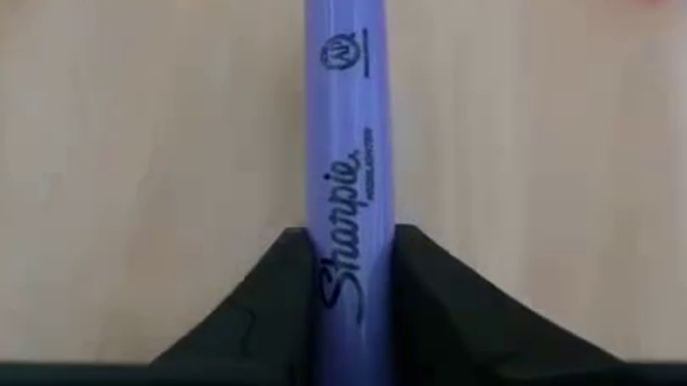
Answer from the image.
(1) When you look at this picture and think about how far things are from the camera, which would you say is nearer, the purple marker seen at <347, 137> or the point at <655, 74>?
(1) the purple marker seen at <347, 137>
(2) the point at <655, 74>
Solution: 1
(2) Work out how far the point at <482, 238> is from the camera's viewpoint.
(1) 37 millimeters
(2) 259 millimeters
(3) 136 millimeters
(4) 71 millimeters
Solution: 3
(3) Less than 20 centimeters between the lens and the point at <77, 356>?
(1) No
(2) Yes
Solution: 2
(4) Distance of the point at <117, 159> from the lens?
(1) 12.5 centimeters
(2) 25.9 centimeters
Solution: 1
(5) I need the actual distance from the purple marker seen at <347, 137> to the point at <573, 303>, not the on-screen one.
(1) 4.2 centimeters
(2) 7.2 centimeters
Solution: 2
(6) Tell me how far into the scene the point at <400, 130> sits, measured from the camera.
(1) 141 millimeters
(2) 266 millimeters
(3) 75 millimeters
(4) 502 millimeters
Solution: 1
